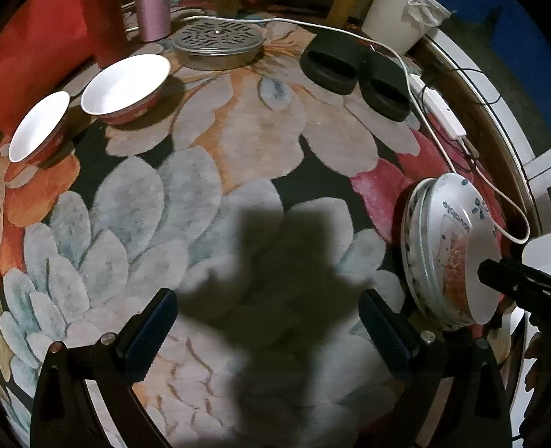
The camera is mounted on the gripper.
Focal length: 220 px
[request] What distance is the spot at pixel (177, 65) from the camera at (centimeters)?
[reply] Roughly 25 cm
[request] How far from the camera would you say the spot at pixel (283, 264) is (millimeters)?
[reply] Roughly 195 mm
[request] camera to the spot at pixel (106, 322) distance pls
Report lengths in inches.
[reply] Roughly 6 in
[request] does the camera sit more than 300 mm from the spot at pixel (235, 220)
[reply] No
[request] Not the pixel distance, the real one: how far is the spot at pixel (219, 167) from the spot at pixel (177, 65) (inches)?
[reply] Roughly 8 in
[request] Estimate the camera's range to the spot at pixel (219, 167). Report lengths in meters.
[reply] Roughly 0.21 m
